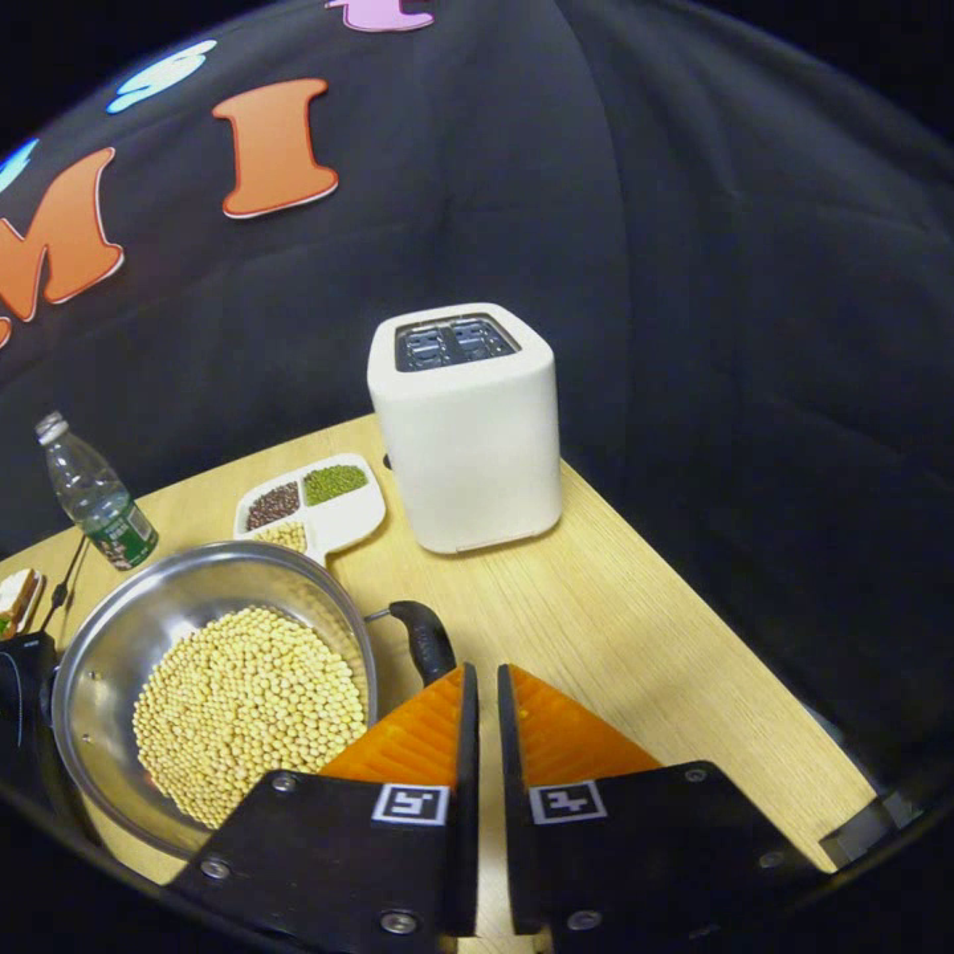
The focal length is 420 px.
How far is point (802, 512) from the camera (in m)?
0.488
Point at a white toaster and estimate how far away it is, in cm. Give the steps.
Position in the image: (468, 425)
Edges: (385, 443), (558, 410)
Span in pixels = √((558 − 385)² + (443 − 410)²) = 176 px
True span ≈ 10.8 cm
Distance = focal length × true span / span in pixels = 420 × 10.8 / 176 = 25.8 cm
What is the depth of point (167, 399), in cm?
49.9
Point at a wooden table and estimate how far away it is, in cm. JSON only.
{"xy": [676, 689], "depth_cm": 19.5}
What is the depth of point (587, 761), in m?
0.078
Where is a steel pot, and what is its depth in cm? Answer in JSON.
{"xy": [212, 689], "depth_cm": 21.9}
